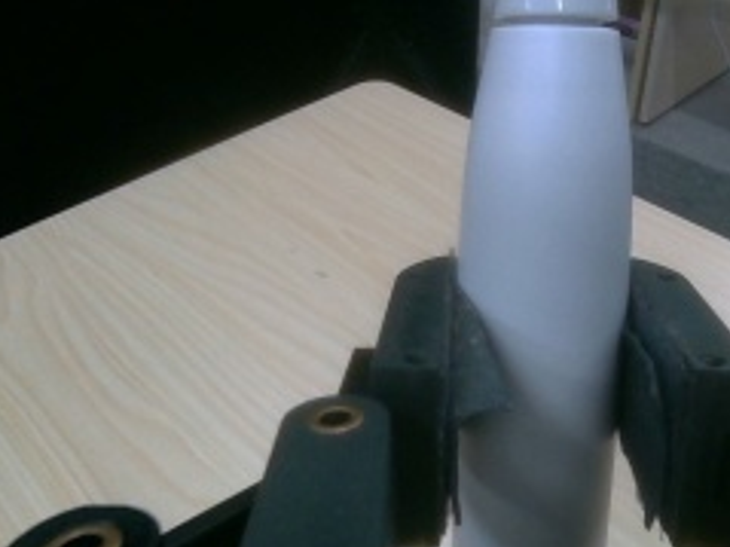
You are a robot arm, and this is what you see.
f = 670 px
The point at (667, 126) lies at a distance from the toothbrush seen at (545, 239) of about 75 in.
The point at (175, 313) lies at a distance from the point at (416, 490) of about 14 in.
The point at (135, 365) lies at a distance from the point at (242, 7) of about 21 in.
The point at (328, 194) lies at a distance from the point at (227, 148) of about 4 in.
The camera sees the point at (416, 490) at a depth of 3 in.
The depth of the point at (135, 365) is 15 in.
Between the point at (227, 148) and the toothbrush seen at (545, 239), the one lying at greater depth is the point at (227, 148).
